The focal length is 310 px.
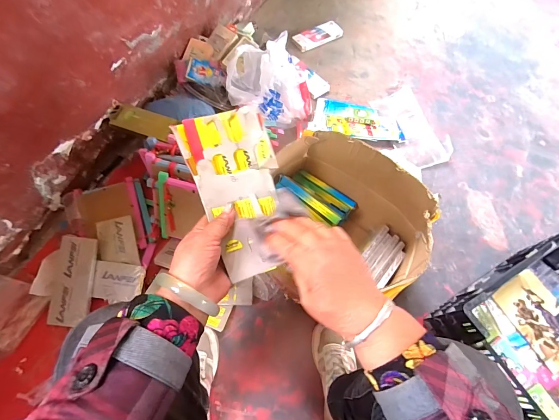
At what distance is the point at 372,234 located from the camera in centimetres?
85.9

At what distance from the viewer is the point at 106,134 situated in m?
0.89

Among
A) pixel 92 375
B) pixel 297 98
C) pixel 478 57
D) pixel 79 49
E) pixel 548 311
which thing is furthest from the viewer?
pixel 478 57

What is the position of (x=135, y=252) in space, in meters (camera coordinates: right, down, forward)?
(-0.375, 0.109, 0.805)

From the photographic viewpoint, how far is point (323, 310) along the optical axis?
292mm

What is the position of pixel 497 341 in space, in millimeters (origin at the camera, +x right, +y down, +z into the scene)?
(505, 305, 717)

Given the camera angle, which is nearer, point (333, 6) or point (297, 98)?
point (297, 98)

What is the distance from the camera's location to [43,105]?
649 millimetres

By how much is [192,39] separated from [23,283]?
85.8cm

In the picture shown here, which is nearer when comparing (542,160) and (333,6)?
(542,160)

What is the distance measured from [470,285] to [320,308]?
746 mm

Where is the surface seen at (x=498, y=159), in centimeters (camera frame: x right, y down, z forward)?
(76.4, -17.7, 108.1)

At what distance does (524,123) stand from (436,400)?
1.31 metres

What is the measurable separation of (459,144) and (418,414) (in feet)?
3.51

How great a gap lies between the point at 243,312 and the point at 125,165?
22.55 inches

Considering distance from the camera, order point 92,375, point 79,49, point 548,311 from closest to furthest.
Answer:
point 92,375 < point 79,49 < point 548,311

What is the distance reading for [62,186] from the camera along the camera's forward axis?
0.83 metres

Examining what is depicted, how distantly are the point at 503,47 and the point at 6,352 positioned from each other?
2041 millimetres

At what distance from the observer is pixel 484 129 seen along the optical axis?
3.757 feet

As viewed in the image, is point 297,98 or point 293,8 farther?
point 293,8

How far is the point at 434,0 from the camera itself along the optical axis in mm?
1508

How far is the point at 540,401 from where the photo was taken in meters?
0.67

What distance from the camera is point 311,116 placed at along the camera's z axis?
1.09 m
